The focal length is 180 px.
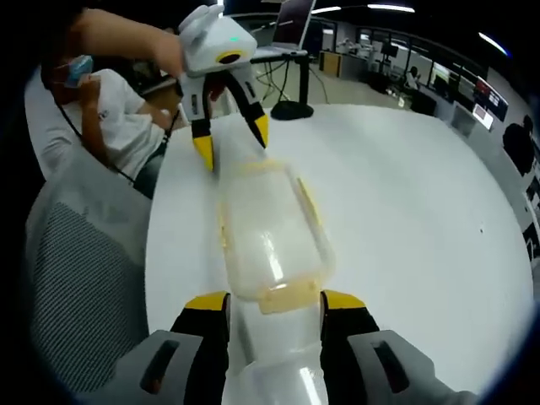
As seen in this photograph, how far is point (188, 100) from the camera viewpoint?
167 mm

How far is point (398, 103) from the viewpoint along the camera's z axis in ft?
9.11

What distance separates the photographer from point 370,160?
0.28 m

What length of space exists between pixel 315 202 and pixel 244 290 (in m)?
0.14

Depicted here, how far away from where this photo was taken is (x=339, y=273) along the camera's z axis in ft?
0.56

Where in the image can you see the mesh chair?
(76,270)

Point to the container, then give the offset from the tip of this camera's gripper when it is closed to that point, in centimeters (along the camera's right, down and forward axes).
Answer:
[270,232], offset (-1.3, -2.8, 7.6)

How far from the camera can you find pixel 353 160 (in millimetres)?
281

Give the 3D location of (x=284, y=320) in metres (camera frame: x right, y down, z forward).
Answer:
(0.012, 0.107, 0.146)

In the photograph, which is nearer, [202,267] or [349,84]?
[202,267]

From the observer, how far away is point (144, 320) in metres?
0.15

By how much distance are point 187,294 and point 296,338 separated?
120mm

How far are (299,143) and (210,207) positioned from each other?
7.66 inches

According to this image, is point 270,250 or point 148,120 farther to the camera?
point 148,120

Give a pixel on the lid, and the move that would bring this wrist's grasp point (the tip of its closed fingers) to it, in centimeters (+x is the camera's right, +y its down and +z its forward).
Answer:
[272, 354], offset (-1.2, 8.1, -0.2)

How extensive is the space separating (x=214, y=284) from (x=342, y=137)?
34.0 cm

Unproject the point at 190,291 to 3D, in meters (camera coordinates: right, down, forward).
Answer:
(-0.088, 0.089, 0.162)

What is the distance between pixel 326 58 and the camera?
3165 millimetres

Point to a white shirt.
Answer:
(110, 126)

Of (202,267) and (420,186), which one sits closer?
(202,267)

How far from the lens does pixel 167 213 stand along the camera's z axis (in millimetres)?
224
